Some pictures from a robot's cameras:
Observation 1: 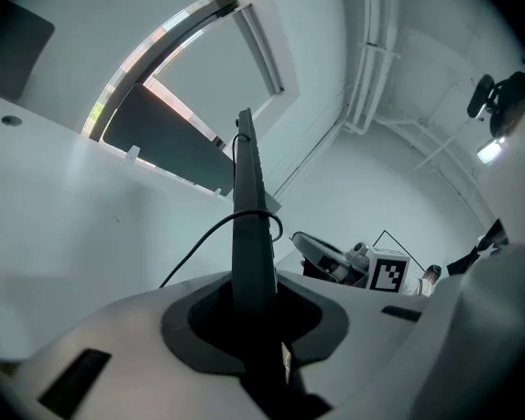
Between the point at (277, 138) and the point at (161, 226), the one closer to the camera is the point at (161, 226).
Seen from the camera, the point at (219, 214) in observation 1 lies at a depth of 0.661 m.
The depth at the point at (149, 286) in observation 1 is 0.164 m.
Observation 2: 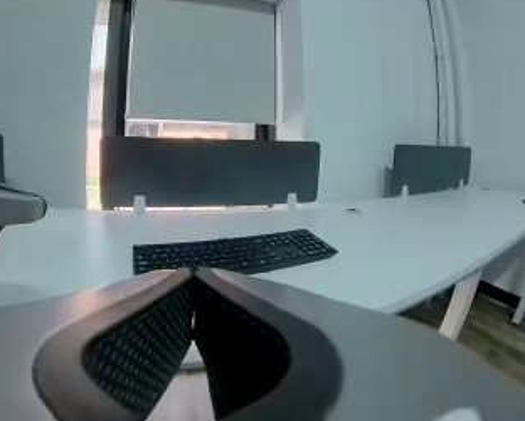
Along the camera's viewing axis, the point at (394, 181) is 1.175 m out.
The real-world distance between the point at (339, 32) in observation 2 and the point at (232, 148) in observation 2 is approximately 0.764 m.
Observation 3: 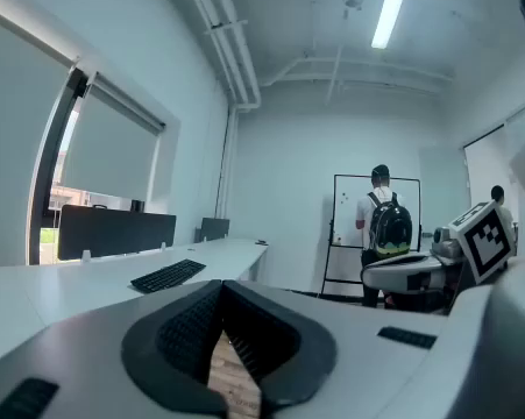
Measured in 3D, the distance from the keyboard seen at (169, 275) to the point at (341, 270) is 2.357 m.
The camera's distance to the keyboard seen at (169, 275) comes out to 0.639 m.
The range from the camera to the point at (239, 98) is 2.284 m.
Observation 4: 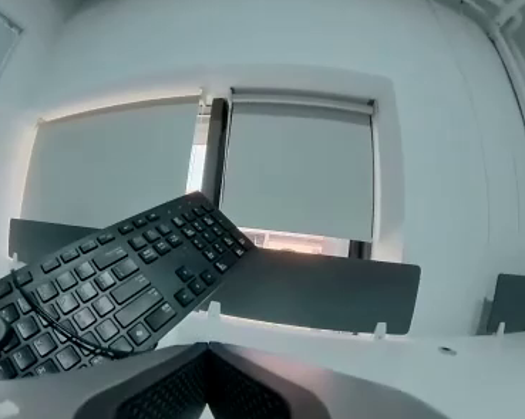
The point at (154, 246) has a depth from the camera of 0.208 m.
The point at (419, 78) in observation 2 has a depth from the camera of 1.290 m.
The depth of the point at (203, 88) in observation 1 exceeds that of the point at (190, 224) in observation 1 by 0.175 m.
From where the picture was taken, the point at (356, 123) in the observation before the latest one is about 2.555 m away.
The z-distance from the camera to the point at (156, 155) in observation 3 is 1.200 m.
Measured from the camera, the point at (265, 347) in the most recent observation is 0.477 m away.
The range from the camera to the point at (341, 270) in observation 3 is 2.385 m.
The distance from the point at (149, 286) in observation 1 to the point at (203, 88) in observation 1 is 0.918 m.
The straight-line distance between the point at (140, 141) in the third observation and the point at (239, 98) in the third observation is 1.800 m.
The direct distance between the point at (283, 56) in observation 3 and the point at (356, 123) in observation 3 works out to 1.517 m.
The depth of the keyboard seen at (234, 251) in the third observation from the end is 0.558 m.
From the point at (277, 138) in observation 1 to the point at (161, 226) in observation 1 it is 1.105 m.
